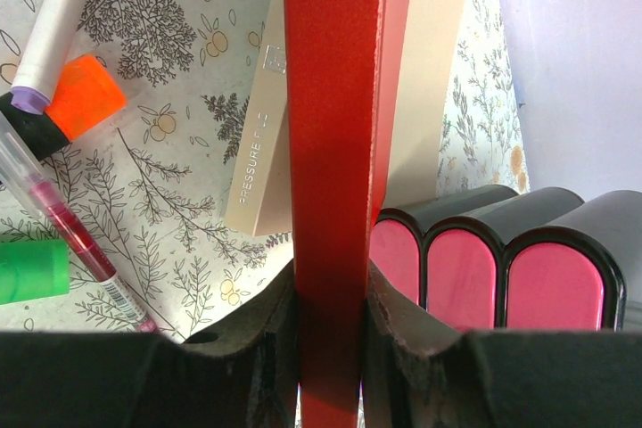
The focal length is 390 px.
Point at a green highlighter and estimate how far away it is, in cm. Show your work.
Pixel: (6, 272)
Opposite edges: (6, 242), (11, 302)
Size in the image = √((11 - 6)² + (302 - 242)²) = 60 px
True size ≈ 2.5 cm
Distance = focal length · true size / size in the image = 390 · 2.5 / 60 = 16.2 cm
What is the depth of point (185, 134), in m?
0.22
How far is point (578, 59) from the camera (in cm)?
44.9
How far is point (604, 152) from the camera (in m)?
0.50
